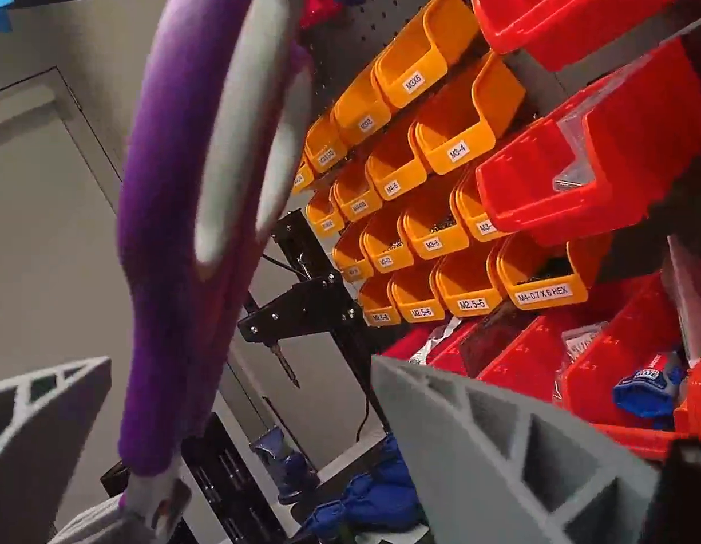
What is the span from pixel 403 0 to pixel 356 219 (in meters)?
0.272

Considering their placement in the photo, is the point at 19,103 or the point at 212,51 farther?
the point at 19,103

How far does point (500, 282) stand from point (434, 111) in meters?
0.182

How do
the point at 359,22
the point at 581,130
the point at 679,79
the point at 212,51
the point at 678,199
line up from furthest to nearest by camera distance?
the point at 359,22
the point at 678,199
the point at 679,79
the point at 581,130
the point at 212,51

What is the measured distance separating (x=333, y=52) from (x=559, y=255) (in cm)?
37.1

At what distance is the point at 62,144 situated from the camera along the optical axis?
2.215 metres

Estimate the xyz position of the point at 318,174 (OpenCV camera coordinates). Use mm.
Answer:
(-39, -128, 747)

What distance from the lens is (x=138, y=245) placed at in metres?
0.079

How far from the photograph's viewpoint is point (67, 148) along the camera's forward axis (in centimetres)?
222.4

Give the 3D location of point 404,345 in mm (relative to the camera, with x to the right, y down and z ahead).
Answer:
(70, 93, 729)

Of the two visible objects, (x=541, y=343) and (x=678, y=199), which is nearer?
(x=678, y=199)

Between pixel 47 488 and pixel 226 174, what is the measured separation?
6.4 cm

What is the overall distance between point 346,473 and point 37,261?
1842mm

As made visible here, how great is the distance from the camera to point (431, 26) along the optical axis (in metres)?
0.475

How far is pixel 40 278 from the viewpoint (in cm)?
210.1

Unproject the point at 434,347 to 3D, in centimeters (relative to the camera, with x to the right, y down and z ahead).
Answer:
(9.3, 8.4, 63.7)

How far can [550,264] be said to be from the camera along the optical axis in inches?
22.48

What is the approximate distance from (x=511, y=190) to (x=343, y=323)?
1.208ft

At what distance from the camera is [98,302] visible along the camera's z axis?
7.198ft

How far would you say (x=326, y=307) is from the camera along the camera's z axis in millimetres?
730

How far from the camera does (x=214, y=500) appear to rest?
696 millimetres

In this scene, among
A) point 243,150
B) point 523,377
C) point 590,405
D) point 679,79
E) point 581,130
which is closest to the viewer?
point 243,150

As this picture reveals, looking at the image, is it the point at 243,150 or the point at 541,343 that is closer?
the point at 243,150
